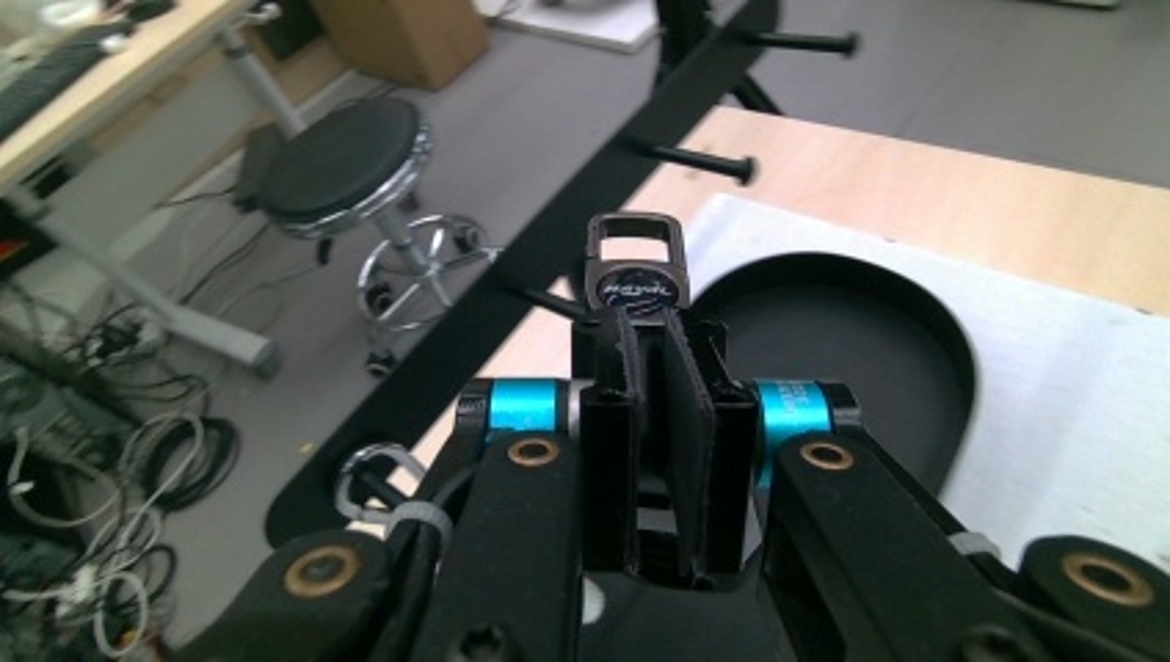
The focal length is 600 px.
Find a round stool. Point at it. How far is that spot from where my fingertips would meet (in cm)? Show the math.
Where the fingertips would meet: pixel (636, 370), depth ≈ 11.4 cm
Round stool: pixel (343, 175), depth ≈ 95.3 cm
Forward = object depth − fingertip depth = 95.3 − 11.4 = 83.9 cm
Right of the fingertips ≈ -39.6 cm
Down from the fingertips ≈ -25.7 cm
Distance = √(forward² + right² + down²) = √(83.9² + (-39.6)² + (-25.7)²) = 96.3 cm
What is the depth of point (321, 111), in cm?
208.2
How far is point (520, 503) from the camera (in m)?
0.063
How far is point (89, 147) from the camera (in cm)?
129.5
